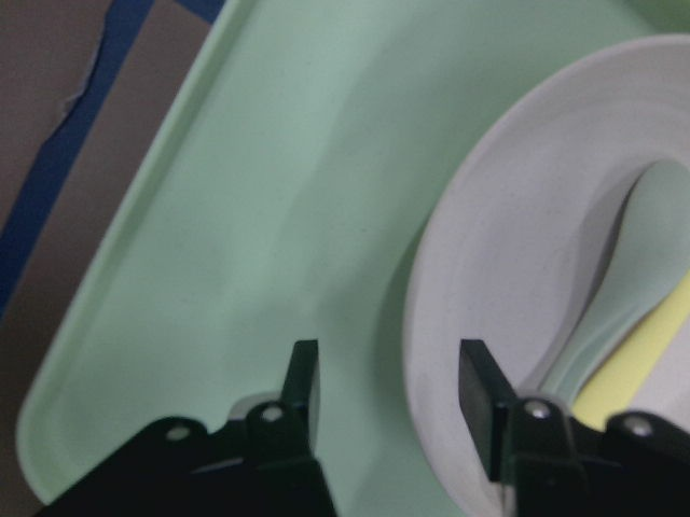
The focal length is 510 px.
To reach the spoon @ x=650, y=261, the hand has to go right.
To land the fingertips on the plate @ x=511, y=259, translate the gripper 1.9 inches to the right, 1.2 inches up and 1.7 inches forward.
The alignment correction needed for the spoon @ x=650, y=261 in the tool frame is 4.2 inches to the right and 1.1 inches up.
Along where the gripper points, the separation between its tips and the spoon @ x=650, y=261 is 2.0 inches.
